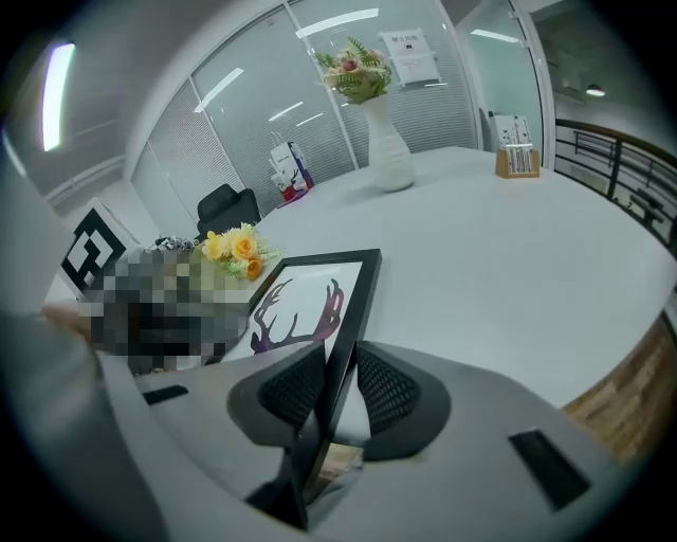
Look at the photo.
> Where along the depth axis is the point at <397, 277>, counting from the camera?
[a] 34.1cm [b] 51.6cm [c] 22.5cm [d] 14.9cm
d
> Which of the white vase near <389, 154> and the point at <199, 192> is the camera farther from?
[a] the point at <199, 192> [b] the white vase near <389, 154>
a
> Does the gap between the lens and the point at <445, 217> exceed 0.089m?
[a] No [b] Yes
b
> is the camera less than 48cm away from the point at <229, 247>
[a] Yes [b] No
a
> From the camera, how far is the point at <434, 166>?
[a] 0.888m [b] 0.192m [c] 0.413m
c
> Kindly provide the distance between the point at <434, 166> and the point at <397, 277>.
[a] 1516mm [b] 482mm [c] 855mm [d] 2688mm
b
